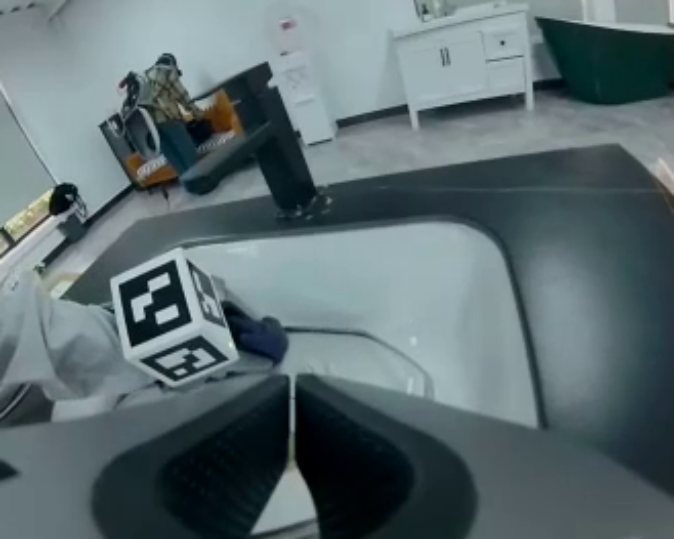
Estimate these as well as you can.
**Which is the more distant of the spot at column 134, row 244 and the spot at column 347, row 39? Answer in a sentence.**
The farther one is the spot at column 347, row 39.

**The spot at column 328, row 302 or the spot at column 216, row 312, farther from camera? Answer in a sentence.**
I'd go with the spot at column 328, row 302.

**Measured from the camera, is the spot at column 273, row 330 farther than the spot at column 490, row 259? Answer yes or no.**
yes

